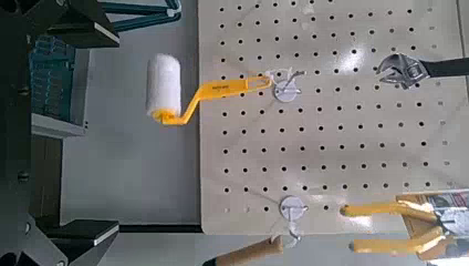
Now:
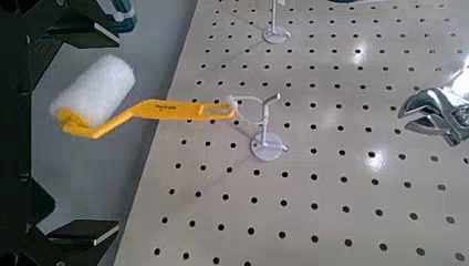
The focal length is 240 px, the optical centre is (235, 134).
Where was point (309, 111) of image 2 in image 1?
[313, 59]
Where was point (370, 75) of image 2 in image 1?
[358, 22]
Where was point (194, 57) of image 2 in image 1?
[211, 18]
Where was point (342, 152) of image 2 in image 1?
[337, 89]
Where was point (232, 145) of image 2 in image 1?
[260, 93]
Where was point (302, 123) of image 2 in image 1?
[309, 70]
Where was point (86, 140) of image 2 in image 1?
[139, 102]
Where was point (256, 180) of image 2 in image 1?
[281, 116]
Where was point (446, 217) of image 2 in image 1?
[398, 123]
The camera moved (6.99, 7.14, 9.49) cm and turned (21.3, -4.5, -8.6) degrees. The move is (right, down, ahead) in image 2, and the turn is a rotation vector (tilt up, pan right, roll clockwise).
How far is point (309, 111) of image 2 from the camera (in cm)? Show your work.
Match in image 1: (313, 59)
Lens distortion: small
With the camera's turn undone = (313, 59) rotated by (-21.3, 4.5, 8.6) degrees = (335, 163)
Disparity in y = 163 - 111 = 52 px
Pixels from centre = 163 - 134 = 29 px
Depth = (focal length * move down - pixels from centre * move ahead) / disparity = (240 * 7.14 - 29 * 9.49) / 52 = (1713.6 - 275.21) / 52 = 1438.39 / 52 = 27.7 cm
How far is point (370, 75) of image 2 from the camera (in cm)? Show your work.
Match in image 1: (358, 22)
Lens distortion: small
With the camera's turn undone = (358, 22) rotated by (-21.3, 4.5, 8.6) degrees = (380, 135)
Disparity in y = 135 - 75 = 60 px
Pixels from centre = 135 - 134 = 1 px
Depth = (focal length * move down - pixels from centre * move ahead) / disparity = (240 * 7.14 - 1 * 9.49) / 60 = (1713.6 - 9.49) / 60 = 1704.11 / 60 = 28.4 cm
